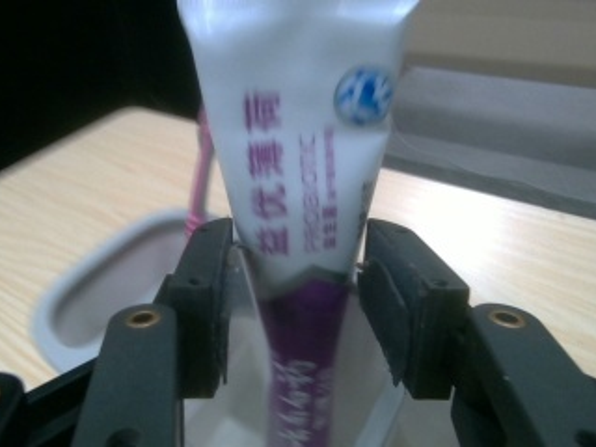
- I'd like the distance from the camera to the toothpaste tube at (300,140). Give it in inches. Tell me briefly.
- Maybe 3 in.
- I'd like the distance from the camera to point (278,228). Give it in inches. Tell me briefly.
- Maybe 4 in.
- I'd like the distance from the camera to point (181,205). Give it in inches. Tell me briefly.
- Maybe 14 in.
- I'd like the distance from the camera to point (21,54). Give it in inches. Tell me briefly.
- Maybe 28 in.
- I'd like the distance from the camera to point (341,127). Give it in inches. Tell me briefly.
- Maybe 3 in.
- I'd like the distance from the camera to point (30,237). Give it in inches. Tell me briefly.
- Maybe 13 in.
- Does the gap between the lens and point (121,269) exceed 2.7 in?
- yes
- What depth does the camera see point (148,140) at (inches)? Tell me briefly.
- Around 18 in.
